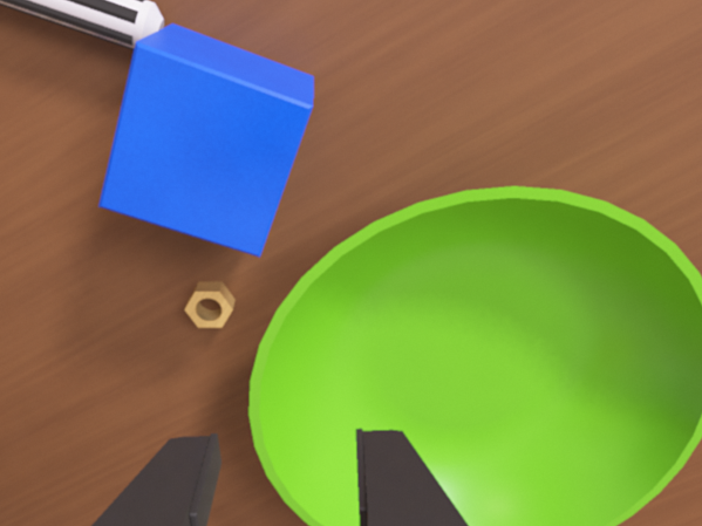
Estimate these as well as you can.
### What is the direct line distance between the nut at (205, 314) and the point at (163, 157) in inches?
About 2.8 inches

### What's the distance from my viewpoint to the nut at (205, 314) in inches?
About 8.0 inches

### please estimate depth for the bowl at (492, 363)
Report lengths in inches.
About 8.5 inches

